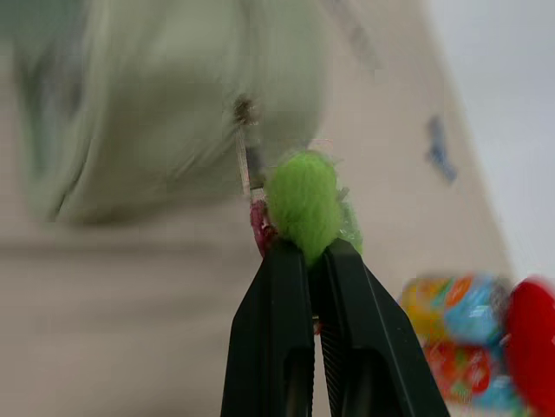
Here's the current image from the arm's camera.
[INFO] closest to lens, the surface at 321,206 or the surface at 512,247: The surface at 321,206.
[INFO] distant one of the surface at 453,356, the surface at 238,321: The surface at 453,356.
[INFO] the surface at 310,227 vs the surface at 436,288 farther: The surface at 436,288.
